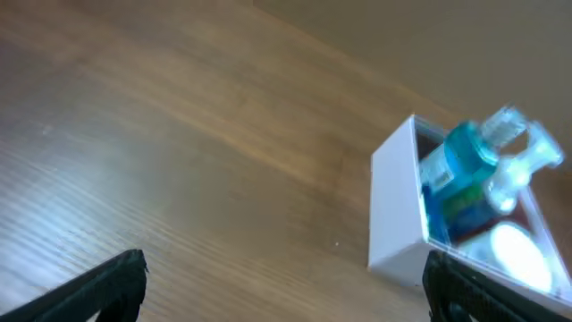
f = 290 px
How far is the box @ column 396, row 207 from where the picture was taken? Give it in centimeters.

It's 33.2 cm away.

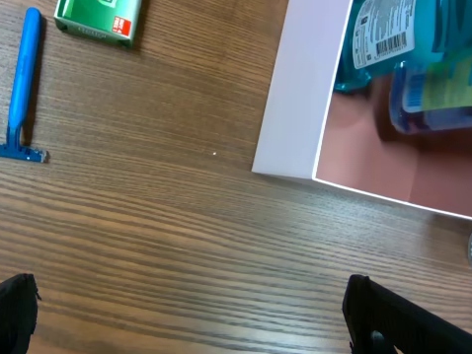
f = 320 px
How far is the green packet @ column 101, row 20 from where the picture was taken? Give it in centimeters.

It's 23.2 cm away.

